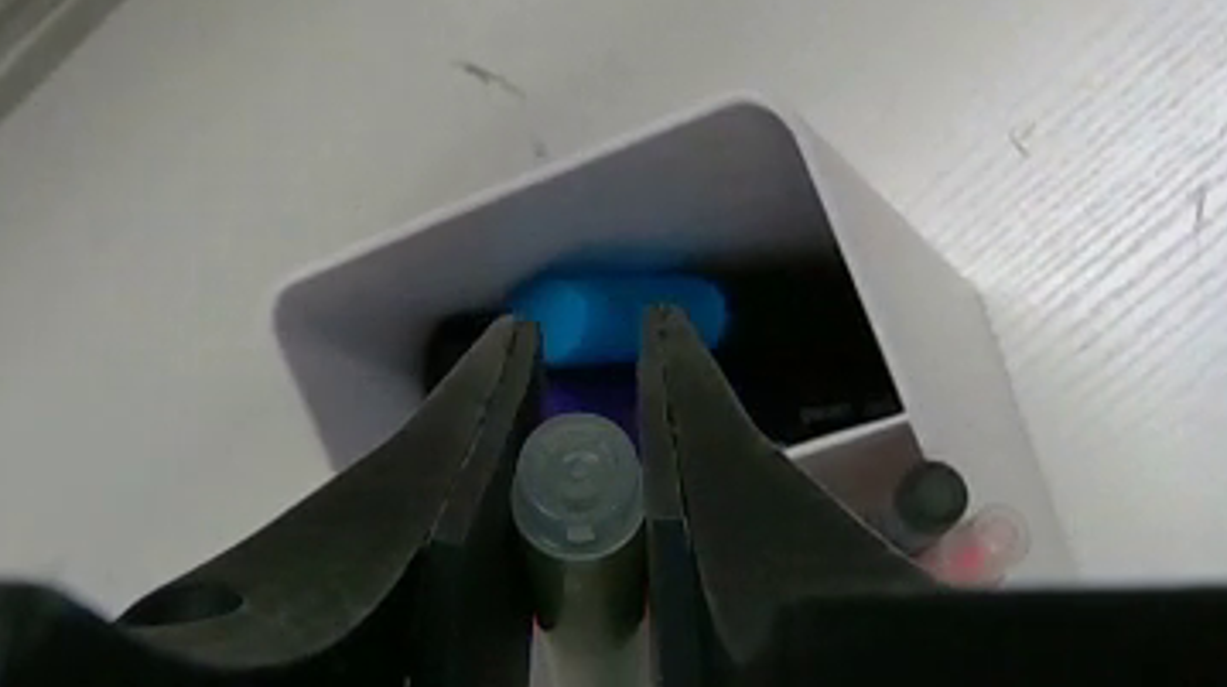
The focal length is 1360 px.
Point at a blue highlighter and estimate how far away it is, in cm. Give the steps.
Position in the image: (586, 312)
Edge pixels: (615, 272), (620, 364)
Size in pixels = sqrt((620 - 615)**2 + (364 - 272)**2) = 92 px
Real size ~ 1.6 cm
Depth = focal length * real size / size in pixels = 1360 * 1.6 / 92 = 23.7 cm
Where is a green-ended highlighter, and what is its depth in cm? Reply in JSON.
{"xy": [579, 473], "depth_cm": 11.1}
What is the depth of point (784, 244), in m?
0.24
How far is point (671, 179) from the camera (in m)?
0.21
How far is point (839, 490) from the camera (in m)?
0.20
